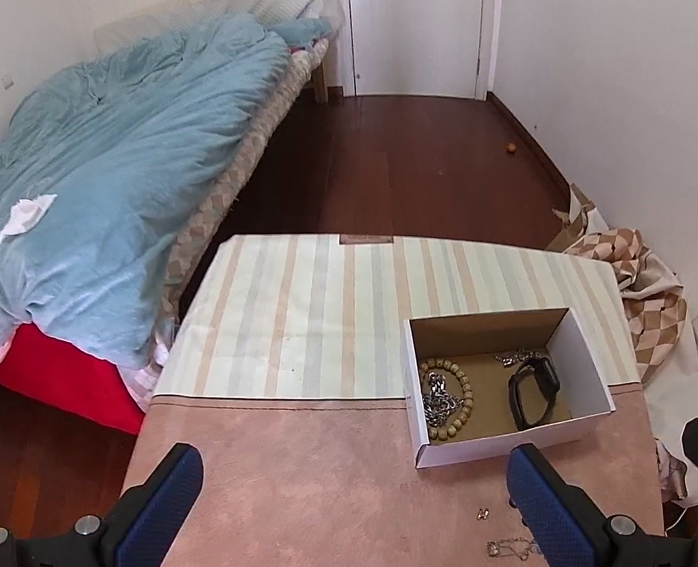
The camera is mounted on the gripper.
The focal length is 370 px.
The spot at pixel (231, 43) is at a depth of 117.4 centimeters.
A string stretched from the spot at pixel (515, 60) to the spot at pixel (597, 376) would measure 207.5 centimeters.
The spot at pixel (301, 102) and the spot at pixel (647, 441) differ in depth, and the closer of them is the spot at pixel (647, 441).
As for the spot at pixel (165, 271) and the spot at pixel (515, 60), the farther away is the spot at pixel (515, 60).
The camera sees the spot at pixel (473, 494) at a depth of 28.3 centimeters.
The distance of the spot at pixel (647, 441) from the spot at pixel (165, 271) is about 66.9 centimeters.
